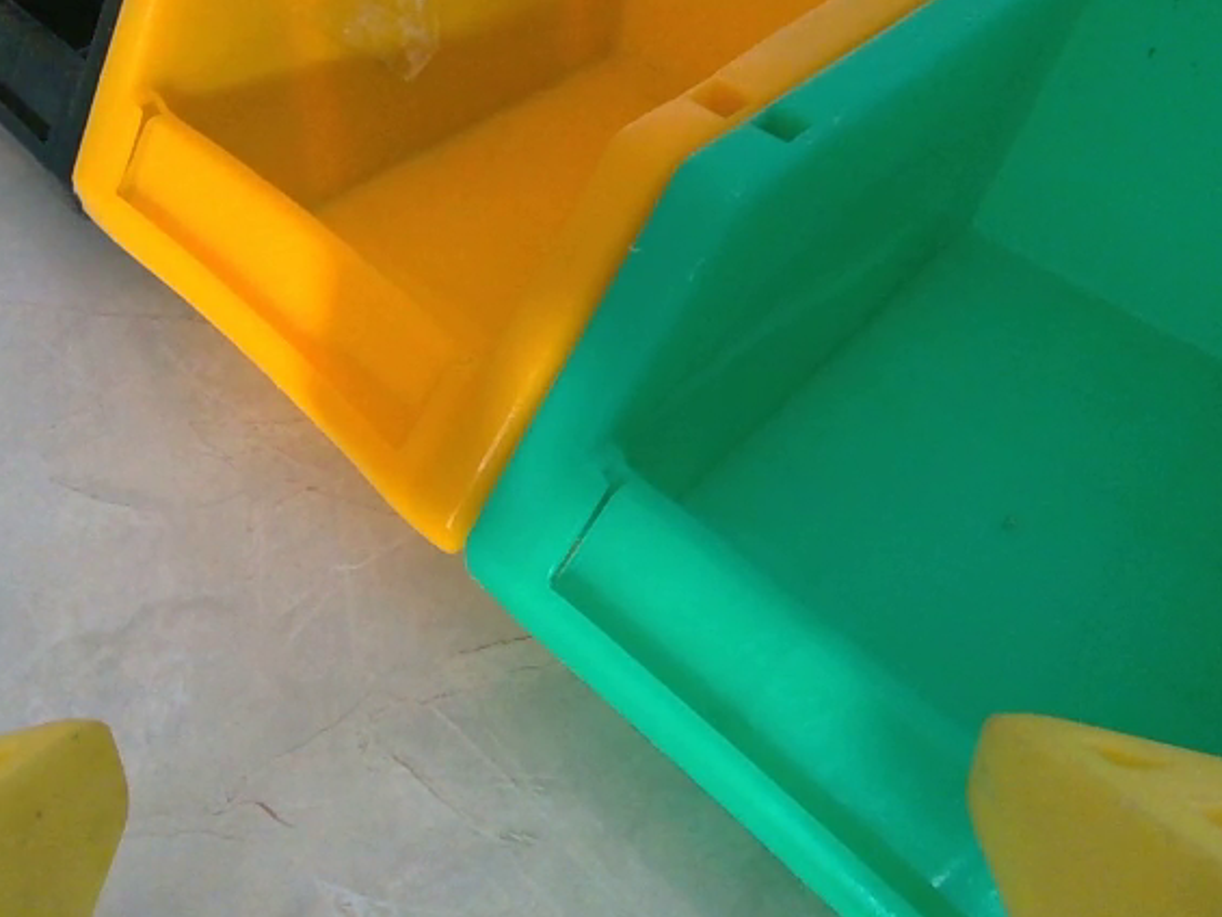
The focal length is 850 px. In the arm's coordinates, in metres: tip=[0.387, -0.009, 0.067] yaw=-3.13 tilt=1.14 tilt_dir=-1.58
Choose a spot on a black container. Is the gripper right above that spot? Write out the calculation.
Black container: at (3, 7)
Going straight down, the gripper lands at: (530, 874)
Gap right in the image ≈ -0.126 m
Gap up in the image ≈ 0.173 m
Image right, in the arm's axes = (cos(yaw), sin(yaw)) = (cos(-3.13), sin(-3.13)) = (-1.000, -0.012)
Image up, in the arm's axes = (-sin(yaw), cos(yaw)) = (0.012, -1.000)
Move = gap right * image right + gap up * image up = -0.126 * (-1.000, -0.012) + 0.173 * (0.012, -1.000) = (0.128, -0.171) m
Target = tip + move = (0.387, -0.009) + (0.128, -0.171) = (0.515, -0.180) m
Distance to move = sqrt(0.128^2 + (-0.171)^2) = 0.214 m
Lined up (within 0.02 m)? 0.214 >= 0.02, so no
